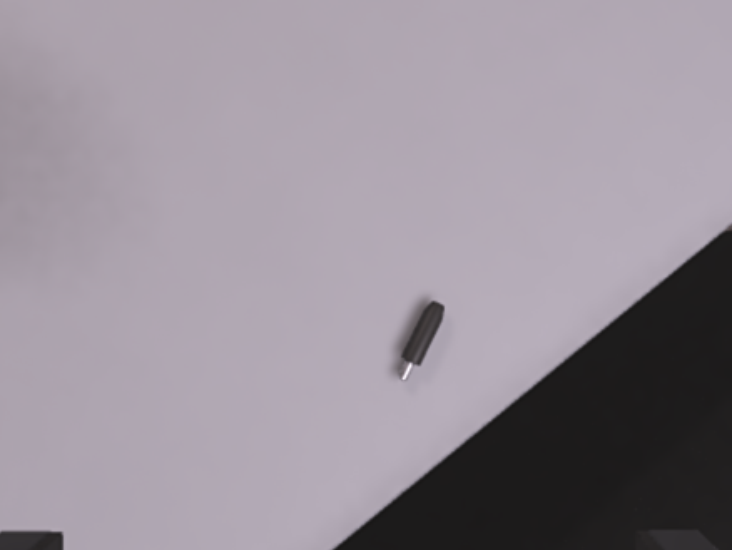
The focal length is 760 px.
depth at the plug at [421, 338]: 40.9 cm
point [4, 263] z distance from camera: 39.1 cm
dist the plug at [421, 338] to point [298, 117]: 13.7 cm
